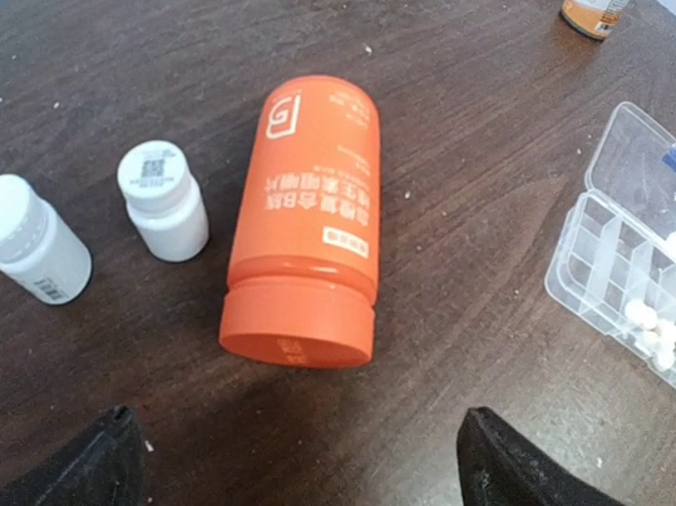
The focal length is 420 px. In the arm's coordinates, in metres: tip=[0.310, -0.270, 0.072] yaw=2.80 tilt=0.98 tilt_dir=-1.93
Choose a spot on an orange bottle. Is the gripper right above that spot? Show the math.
Orange bottle: at (304, 258)
Where the gripper would land: (296, 441)
Error right in the picture ≈ 0.001 m
Error up in the picture ≈ 0.051 m
Picture right, in the arm's axes = (cos(yaw), sin(yaw)) = (cos(2.80), sin(2.80)) = (-0.942, 0.335)
Picture up, in the arm's axes = (-sin(yaw), cos(yaw)) = (-0.335, -0.942)
Move = error right · picture right + error up · picture up = 0.001 · (-0.942, 0.335) + 0.051 · (-0.335, -0.942) = (-0.018, -0.048) m
Goal = tip + move = (0.310, -0.270) + (-0.018, -0.048) = (0.292, -0.318) m
Distance to move = √((-0.018)² + (-0.048)²) = 0.051 m
Lined up (within 0.02 m)? 0.051 ≥ 0.02, so no
